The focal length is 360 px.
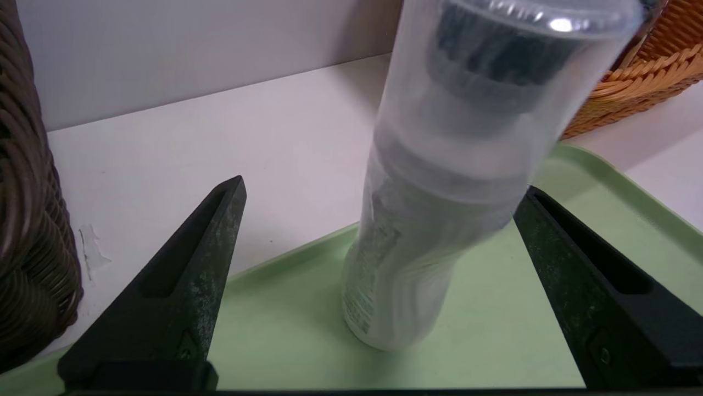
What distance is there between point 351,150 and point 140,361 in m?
0.210

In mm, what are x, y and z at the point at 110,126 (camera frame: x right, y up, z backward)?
(-172, 53, -251)

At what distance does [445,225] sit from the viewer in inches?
3.36

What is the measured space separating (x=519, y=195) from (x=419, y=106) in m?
0.034

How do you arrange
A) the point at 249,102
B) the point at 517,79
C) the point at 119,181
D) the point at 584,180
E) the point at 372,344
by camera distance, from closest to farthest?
the point at 517,79, the point at 372,344, the point at 119,181, the point at 584,180, the point at 249,102

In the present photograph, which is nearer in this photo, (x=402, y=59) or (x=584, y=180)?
(x=402, y=59)

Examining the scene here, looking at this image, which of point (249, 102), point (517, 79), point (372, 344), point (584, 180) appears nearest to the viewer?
point (517, 79)

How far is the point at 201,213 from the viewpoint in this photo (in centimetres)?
9.8

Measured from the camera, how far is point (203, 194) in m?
0.222

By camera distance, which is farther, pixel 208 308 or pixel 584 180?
pixel 584 180

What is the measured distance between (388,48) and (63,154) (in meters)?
0.279

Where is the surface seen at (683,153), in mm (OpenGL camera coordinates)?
(268, 38, -282)

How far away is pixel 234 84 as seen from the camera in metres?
0.287

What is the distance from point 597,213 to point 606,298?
0.190 meters

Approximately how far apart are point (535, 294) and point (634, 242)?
3.34 inches

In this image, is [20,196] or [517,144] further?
[20,196]

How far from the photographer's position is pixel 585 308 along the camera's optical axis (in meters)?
0.083

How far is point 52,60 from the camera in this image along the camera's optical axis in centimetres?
21.3

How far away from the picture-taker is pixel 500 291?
191 mm

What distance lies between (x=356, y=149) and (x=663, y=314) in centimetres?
20.6

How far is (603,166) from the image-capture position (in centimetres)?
24.7

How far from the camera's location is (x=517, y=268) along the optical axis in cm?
20.0

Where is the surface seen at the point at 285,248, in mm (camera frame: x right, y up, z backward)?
(-37, -27, -200)
